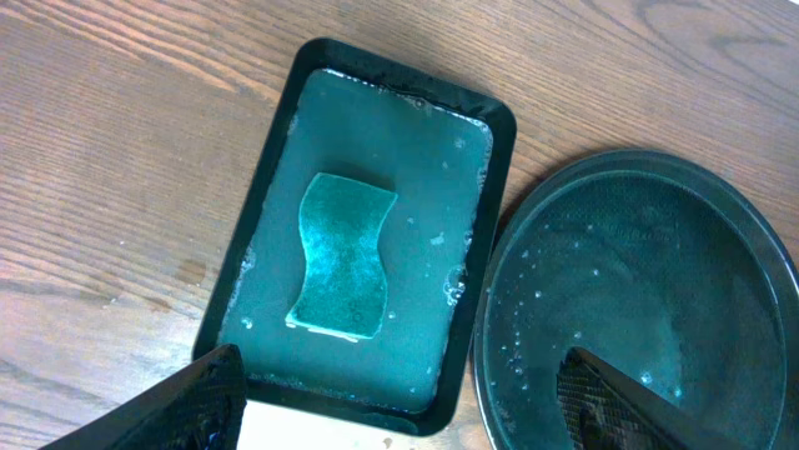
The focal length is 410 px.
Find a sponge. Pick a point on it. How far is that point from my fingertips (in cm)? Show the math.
Where the fingertips would meet: pixel (398, 369), depth ≈ 9.5 cm
Sponge: pixel (340, 255), depth ≈ 30.3 cm
Ahead = object depth − fingertip depth = 30.3 − 9.5 = 20.8 cm
Right of the fingertips ≈ -4.6 cm
Down from the fingertips ≈ -1.1 cm
Straight-line distance = √(ahead² + right² + down²) = √(20.8² + (-4.6)² + (-1.1)²) = 21.3 cm
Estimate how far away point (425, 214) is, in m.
0.347
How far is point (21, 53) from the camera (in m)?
0.302
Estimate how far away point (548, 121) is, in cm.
39.1
